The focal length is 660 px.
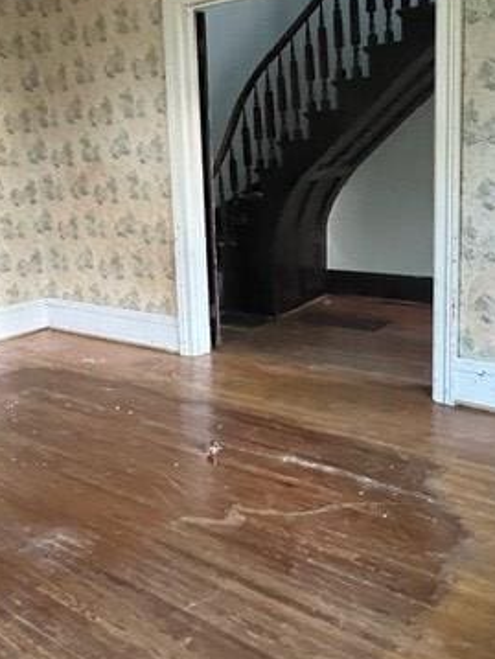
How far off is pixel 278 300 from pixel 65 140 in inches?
81.6

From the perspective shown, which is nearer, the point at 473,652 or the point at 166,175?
the point at 473,652

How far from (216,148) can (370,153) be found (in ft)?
4.75

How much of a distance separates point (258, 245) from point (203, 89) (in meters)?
1.54

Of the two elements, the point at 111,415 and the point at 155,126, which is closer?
the point at 111,415

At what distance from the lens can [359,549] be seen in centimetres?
223

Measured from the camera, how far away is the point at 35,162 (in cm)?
481

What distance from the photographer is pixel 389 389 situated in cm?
366

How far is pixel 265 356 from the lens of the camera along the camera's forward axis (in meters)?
4.32

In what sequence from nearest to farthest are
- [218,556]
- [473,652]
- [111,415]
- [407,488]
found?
[473,652] < [218,556] < [407,488] < [111,415]

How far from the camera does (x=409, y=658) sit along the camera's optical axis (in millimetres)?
1779

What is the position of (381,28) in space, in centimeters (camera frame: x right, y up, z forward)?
(97, 219, 469)

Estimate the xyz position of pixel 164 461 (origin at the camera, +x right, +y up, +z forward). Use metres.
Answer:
(-0.36, -0.55, 2.86)

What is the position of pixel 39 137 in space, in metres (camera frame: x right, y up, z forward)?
(-1.57, 1.45, 4.75)

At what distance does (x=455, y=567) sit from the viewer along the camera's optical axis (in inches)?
84.3

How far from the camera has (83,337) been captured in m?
4.85

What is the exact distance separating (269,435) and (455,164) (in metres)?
1.53

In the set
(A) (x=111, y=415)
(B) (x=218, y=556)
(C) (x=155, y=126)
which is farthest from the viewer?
(C) (x=155, y=126)

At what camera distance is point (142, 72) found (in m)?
4.06

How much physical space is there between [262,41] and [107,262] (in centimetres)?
291

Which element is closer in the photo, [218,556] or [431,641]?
[431,641]

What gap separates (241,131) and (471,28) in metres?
2.59

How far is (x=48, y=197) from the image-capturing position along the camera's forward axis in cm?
485
